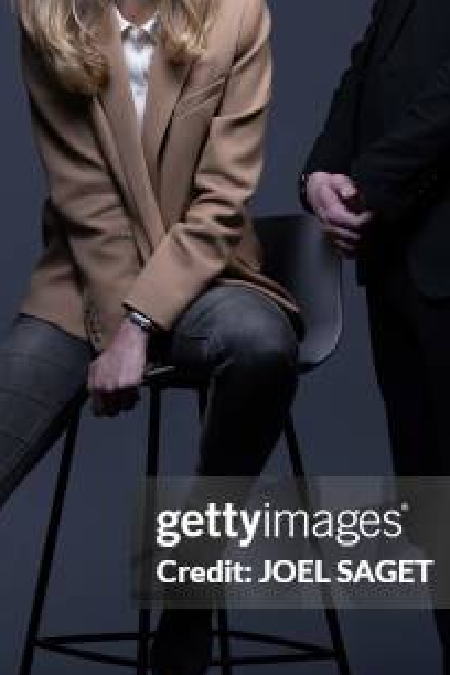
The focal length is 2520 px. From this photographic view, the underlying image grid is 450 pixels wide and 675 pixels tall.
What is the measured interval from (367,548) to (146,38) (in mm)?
1181

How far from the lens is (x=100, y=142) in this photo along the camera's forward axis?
3979 millimetres

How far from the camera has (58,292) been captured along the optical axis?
3.99 m

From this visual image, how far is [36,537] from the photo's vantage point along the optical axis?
587 cm

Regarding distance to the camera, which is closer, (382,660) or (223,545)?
(223,545)

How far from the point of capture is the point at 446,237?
382 centimetres

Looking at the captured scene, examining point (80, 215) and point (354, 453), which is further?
point (354, 453)

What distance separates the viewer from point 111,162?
398cm

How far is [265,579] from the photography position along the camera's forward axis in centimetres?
450

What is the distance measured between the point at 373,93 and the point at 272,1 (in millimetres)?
1906

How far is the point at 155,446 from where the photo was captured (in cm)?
399

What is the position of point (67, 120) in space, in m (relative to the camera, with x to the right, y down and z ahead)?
(-0.25, -0.35, 4.00)

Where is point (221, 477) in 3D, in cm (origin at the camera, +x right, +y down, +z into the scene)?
(0, 21, 381)

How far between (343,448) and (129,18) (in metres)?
1.95

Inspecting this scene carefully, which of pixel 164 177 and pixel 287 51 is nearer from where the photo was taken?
pixel 164 177

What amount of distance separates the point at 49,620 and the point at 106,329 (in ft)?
6.24

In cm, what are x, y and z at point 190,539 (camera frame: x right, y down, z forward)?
(-5, 31, 387)

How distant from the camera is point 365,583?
17.7 ft

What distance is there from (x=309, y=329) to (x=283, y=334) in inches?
12.8

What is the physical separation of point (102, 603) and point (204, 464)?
198cm

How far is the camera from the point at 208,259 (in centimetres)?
387
